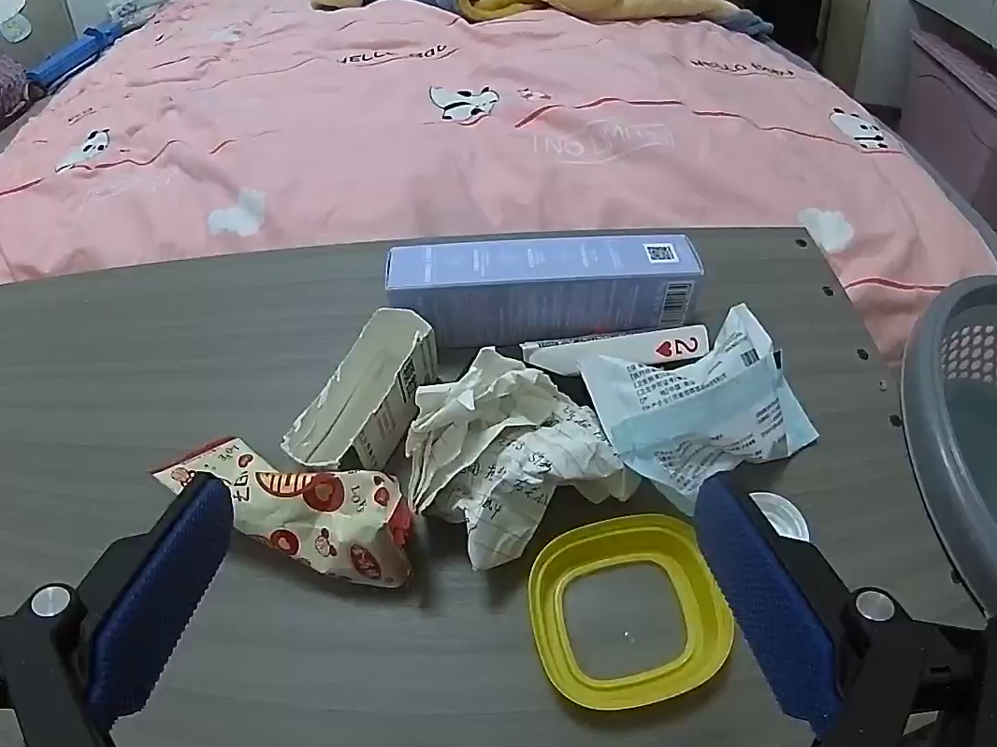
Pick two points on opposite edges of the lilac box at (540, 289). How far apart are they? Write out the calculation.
Physical size ≈ 15.0 cm
Opposite edges: (388, 300), (703, 278)
Size in pixels = √((703 - 388)² + (300 - 278)²) = 316 px
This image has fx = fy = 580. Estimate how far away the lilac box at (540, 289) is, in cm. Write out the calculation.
Depth = focal length × physical size / size in pixels = 580 × 15.0 / 316 = 27.5 cm
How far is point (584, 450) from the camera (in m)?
0.201
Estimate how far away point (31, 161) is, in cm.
70.9
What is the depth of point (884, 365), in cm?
26.1
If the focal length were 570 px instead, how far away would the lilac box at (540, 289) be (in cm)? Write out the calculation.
Depth = focal length × physical size / size in pixels = 570 × 15.0 / 316 = 27.1 cm
